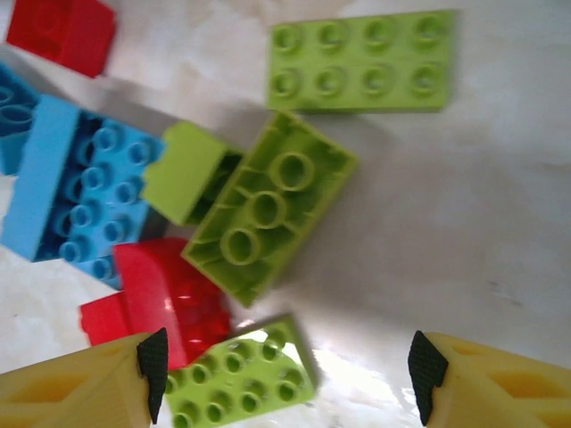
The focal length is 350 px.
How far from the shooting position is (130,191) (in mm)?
137

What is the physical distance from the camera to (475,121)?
0.400 ft

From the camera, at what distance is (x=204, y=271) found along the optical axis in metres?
0.126

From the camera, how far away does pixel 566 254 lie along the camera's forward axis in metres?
0.116

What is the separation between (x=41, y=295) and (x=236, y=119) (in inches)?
5.33

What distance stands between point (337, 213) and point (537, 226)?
0.068 meters

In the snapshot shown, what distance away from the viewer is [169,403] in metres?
0.147

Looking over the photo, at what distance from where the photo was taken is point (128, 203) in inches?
5.27

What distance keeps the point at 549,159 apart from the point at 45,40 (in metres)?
0.197

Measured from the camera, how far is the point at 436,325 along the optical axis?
12.8cm

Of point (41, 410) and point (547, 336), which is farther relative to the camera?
point (547, 336)

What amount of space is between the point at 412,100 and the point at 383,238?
0.164 ft

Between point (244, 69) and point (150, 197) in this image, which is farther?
point (244, 69)

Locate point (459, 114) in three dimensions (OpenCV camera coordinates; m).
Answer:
(0.062, -0.037, 0.123)

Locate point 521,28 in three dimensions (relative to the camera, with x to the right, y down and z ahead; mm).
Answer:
(80, -64, 117)

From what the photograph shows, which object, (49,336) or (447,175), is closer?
(447,175)

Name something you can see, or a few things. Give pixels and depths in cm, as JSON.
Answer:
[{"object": "lime plate", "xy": [241, 374], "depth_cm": 13.9}, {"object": "upturned lime brick", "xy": [268, 205], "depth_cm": 12.7}, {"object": "red brick", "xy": [156, 299], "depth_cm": 12.4}]

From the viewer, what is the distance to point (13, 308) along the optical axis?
18.2 centimetres
